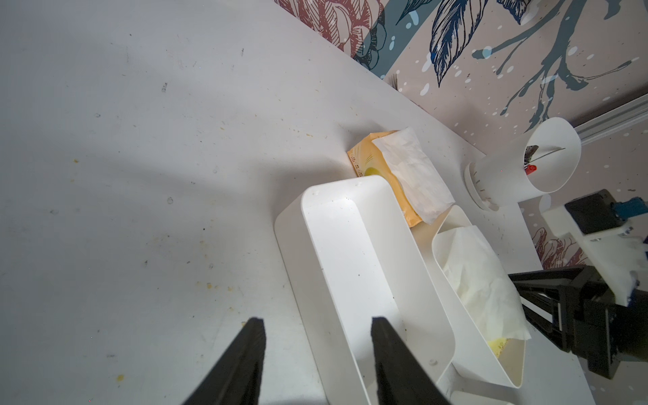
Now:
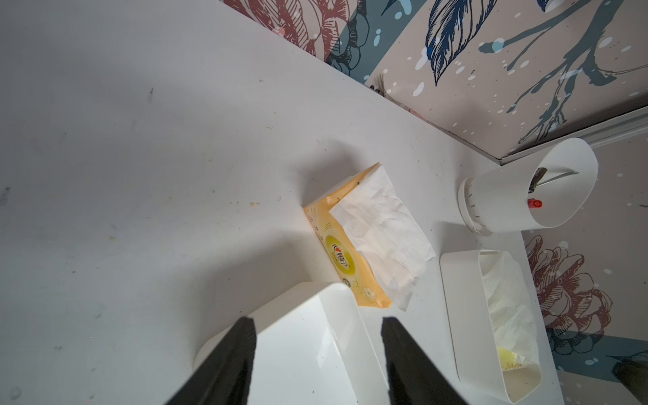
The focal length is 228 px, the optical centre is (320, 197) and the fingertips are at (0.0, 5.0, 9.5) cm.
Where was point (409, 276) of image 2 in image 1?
[432, 208]
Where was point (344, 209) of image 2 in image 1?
[382, 144]
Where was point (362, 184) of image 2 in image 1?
[396, 133]
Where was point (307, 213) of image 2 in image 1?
[350, 154]
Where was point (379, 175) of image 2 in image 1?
[408, 131]
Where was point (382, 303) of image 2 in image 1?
[411, 221]
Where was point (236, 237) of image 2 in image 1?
[299, 153]
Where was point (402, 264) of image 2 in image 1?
[427, 198]
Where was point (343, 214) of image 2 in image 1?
[382, 146]
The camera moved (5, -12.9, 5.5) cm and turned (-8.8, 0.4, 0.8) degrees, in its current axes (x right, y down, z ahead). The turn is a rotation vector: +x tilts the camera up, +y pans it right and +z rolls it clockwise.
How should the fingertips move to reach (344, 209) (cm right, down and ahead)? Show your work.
Match in image 1: (382, 144)
Lens distortion: small
With the camera's turn undone = (382, 144) rotated by (8.8, -0.4, -0.8) degrees = (382, 105)
Disparity in y = 105 - 209 = -104 px
Pixels from centre = 105 - 197 = -92 px
Depth = (focal length * move down - pixels from centre * move ahead) / disparity = (228 * (-12.9) - (-92) * 5.5) / (-104) = (-2941.2 - (-506)) / (-104) = -2435.2 / (-104) = 23.4 cm
Right of the camera = (x - centre x) * depth / focal length = (344 - 320) * 23.4 / 228 = 2.5 cm
Down from the camera = (y - centre y) * depth / focal length = (209 - 197) * 23.4 / 228 = 1.2 cm
From the fingertips = (right, down, depth) - fingertips = (2.5, 1.2, 23.4) - (0.0, 5.0, 9.5) = (2.5, -3.8, 13.9) cm
Would the fingertips close on that exact spot? no
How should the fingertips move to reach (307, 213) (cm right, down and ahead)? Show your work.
Match in image 1: (350, 154)
Lens distortion: small
With the camera's turn undone = (350, 154) rotated by (8.8, -0.4, -0.8) degrees = (349, 116)
Disparity in y = 116 - 213 = -97 px
Pixels from centre = 116 - 197 = -81 px
Depth = (focal length * move down - pixels from centre * move ahead) / disparity = (228 * (-12.9) - (-81) * 5.5) / (-97) = (-2941.2 - (-445.5)) / (-97) = -2495.7 / (-97) = 25.7 cm
Right of the camera ≈ -1.4 cm
Down from the camera ≈ 1.6 cm
From the fingertips = (right, down, depth) - fingertips = (-1.4, 1.6, 25.7) - (0.0, 5.0, 9.5) = (-1.4, -3.4, 16.2) cm
Would the fingertips close on that exact spot? no
